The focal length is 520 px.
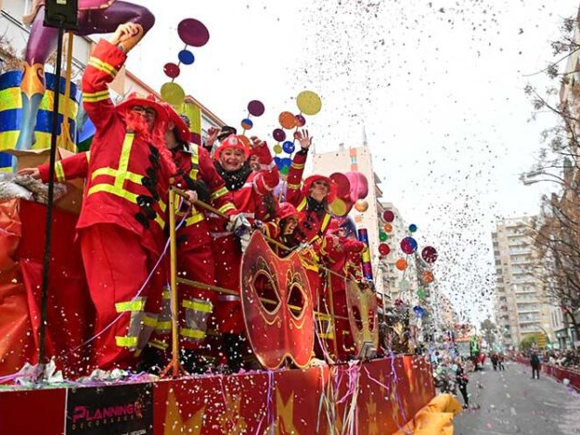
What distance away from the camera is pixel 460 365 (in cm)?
1749

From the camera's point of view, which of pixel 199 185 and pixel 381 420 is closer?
pixel 199 185

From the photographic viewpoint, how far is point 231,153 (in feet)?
15.3

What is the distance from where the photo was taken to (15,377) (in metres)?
2.15

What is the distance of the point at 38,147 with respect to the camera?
3944 mm

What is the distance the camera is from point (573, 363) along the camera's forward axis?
30708mm

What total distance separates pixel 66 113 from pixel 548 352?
205ft

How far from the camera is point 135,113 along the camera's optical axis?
10.2ft

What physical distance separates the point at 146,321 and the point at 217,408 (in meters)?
0.74

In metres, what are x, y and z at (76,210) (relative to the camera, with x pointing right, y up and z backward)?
(-1.24, 0.04, -3.04)

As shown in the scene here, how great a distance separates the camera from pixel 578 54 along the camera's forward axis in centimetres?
3470

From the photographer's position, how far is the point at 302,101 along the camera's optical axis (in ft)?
21.7

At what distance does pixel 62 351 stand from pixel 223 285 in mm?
1420

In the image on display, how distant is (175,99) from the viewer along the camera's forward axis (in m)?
5.18

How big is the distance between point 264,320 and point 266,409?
539 mm

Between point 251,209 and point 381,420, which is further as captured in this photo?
point 381,420

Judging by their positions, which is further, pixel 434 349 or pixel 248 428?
pixel 434 349

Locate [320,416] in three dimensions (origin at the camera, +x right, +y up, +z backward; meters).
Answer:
(0.23, -1.46, -3.78)

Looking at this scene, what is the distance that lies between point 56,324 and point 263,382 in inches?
45.5

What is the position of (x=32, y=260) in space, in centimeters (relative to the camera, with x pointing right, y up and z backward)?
(-131, -22, -268)

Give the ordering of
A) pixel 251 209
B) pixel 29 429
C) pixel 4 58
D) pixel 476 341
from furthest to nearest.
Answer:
1. pixel 476 341
2. pixel 4 58
3. pixel 251 209
4. pixel 29 429

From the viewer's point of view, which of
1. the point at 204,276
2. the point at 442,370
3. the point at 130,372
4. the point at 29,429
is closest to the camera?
the point at 29,429

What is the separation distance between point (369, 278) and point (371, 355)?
13.3 feet
